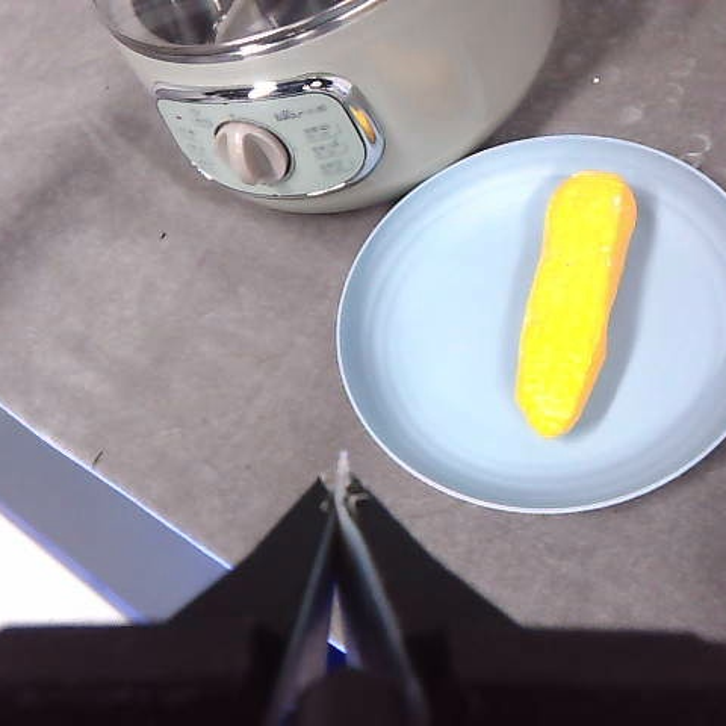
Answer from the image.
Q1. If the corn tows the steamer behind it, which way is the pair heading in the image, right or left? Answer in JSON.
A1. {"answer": "right"}

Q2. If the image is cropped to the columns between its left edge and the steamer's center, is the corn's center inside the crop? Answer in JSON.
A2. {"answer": "no"}

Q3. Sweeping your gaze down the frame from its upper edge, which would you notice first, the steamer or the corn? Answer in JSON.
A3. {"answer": "the steamer"}

